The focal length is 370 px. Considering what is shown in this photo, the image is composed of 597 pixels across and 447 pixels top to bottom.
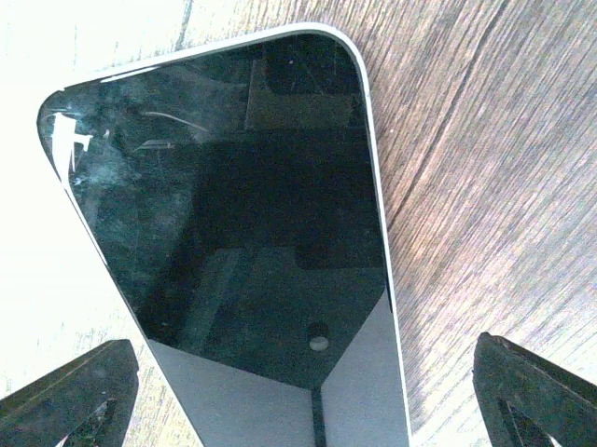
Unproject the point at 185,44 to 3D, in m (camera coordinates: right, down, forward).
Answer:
(-0.025, -0.038, 0.076)

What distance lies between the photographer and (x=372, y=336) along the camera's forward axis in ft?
0.343

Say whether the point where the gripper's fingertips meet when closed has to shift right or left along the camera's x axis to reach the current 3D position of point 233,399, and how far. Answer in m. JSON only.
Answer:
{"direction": "left", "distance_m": 0.022}

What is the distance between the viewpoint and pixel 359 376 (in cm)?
11.2

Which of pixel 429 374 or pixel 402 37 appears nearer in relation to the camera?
pixel 402 37

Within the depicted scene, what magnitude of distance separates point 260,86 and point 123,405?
0.082 metres

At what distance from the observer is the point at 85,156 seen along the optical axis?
8.0 cm

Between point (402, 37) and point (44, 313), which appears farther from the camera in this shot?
point (44, 313)

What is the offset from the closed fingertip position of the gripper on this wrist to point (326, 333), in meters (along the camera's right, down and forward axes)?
(0.006, -0.004, 0.009)

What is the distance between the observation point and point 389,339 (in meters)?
0.105

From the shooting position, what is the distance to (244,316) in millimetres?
100

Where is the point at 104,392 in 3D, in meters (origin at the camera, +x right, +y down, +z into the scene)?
(-0.044, 0.037, 0.080)

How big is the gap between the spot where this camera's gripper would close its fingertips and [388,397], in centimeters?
4.0

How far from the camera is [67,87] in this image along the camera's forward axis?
7.5cm

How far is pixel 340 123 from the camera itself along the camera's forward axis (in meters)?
0.078

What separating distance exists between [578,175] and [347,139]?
6.1 cm

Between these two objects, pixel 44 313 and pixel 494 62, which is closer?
pixel 494 62

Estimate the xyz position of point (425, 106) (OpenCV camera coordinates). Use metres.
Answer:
(0.028, -0.027, 0.083)

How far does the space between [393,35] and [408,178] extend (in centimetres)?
3.2

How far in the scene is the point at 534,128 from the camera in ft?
0.279

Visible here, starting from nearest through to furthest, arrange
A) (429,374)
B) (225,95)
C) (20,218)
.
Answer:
(225,95) → (20,218) → (429,374)

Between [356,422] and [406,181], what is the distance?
0.083m

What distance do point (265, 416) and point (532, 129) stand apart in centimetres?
11.3

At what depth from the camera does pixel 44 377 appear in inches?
2.76

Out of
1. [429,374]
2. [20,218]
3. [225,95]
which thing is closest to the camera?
[225,95]

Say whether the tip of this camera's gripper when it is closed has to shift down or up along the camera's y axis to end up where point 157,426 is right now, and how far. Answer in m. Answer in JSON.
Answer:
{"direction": "down", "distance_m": 0.041}
